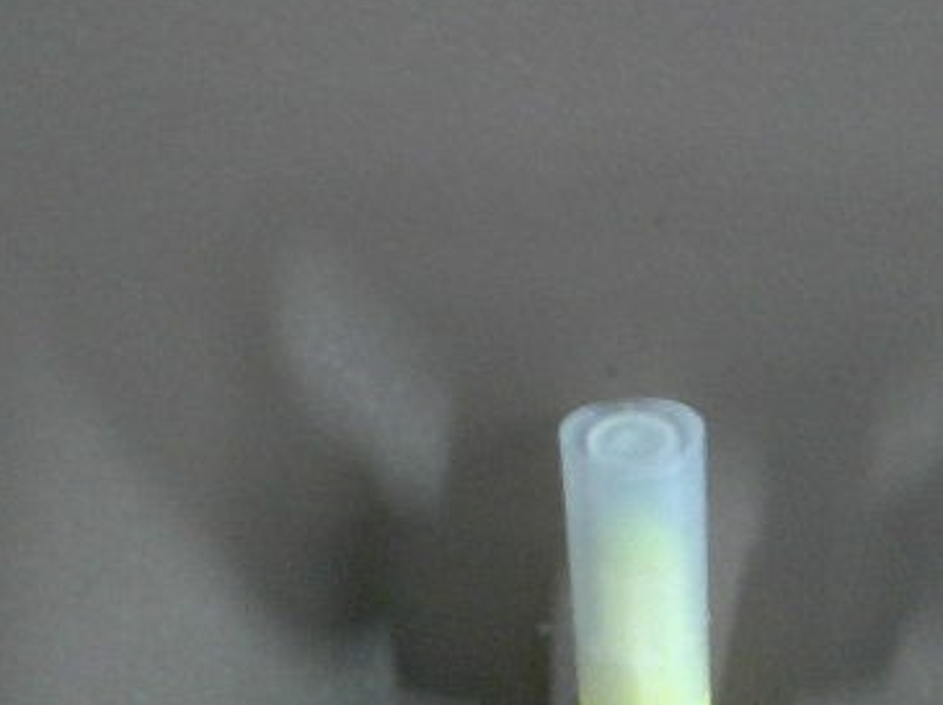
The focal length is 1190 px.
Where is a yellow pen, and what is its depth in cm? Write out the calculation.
Position in the image: (631, 455)
Edge pixels: (575, 606), (707, 603)
Apparent size = sqrt((707 - 575)**2 + (606 - 603)**2) = 132 px
True size ~ 1.5 cm
Distance = focal length * true size / apparent size = 1190 * 1.5 / 132 = 13.5 cm
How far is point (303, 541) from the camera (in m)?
0.143
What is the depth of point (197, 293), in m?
0.132
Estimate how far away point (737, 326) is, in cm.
13.5
